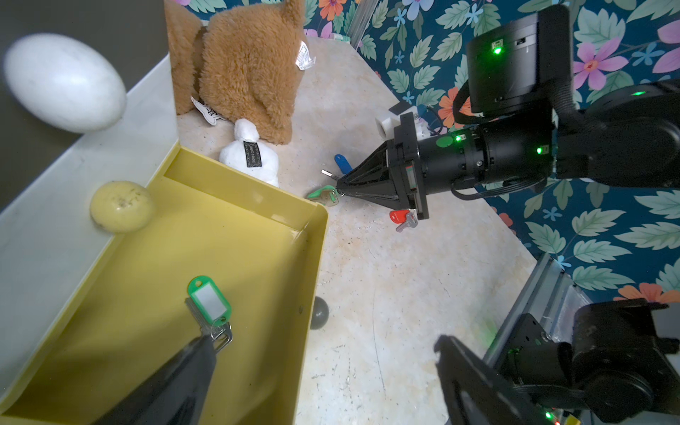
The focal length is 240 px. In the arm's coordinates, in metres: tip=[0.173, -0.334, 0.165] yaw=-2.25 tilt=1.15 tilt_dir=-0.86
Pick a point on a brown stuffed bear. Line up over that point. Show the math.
Brown stuffed bear: at (249, 74)
Where the gripper would land: (261, 379)
Error right in the image ~ -0.079 m
Error up in the image ~ 0.281 m
Image right, in the arm's axes = (cos(yaw), sin(yaw)) = (cos(-2.25), sin(-2.25)) = (-0.628, -0.778)
Image up, in the arm's axes = (-sin(yaw), cos(yaw)) = (0.778, -0.628)
Move = error right * image right + error up * image up = -0.079 * (-0.628, -0.778) + 0.281 * (0.778, -0.628) = (0.268, -0.115) m
New position = tip + move = (0.173, -0.334) + (0.268, -0.115) = (0.441, -0.449) m
Length of the move = sqrt(0.268**2 + (-0.115)**2) = 0.292 m
Lined up already (within 0.02 m)? 0.292 >= 0.02, so no
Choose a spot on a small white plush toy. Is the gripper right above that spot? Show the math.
Small white plush toy: at (246, 154)
Where the gripper would land: (261, 379)
Error right in the image ~ -0.060 m
Error up in the image ~ 0.203 m
Image right, in the arm's axes = (cos(yaw), sin(yaw)) = (cos(-2.25), sin(-2.25)) = (-0.628, -0.778)
Image up, in the arm's axes = (-sin(yaw), cos(yaw)) = (0.778, -0.628)
Move = error right * image right + error up * image up = -0.060 * (-0.628, -0.778) + 0.203 * (0.778, -0.628) = (0.196, -0.081) m
New position = tip + move = (0.173, -0.334) + (0.196, -0.081) = (0.369, -0.415) m
Length of the move = sqrt(0.196**2 + (-0.081)**2) = 0.212 m
Lined up (within 0.02 m)? 0.212 >= 0.02, so no
